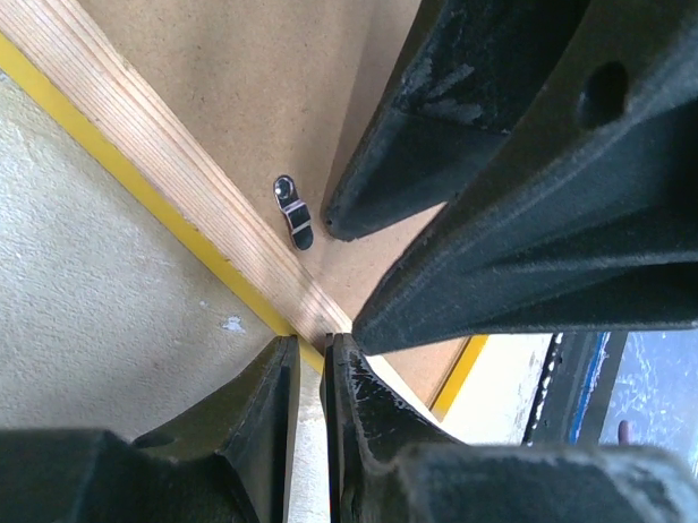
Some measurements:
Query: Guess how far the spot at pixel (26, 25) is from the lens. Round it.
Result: 9 centimetres
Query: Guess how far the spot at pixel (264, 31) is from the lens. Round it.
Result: 13 centimetres
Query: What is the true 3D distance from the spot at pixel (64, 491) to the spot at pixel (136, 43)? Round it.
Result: 11 centimetres
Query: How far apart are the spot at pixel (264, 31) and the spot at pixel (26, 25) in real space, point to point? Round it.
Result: 6 centimetres
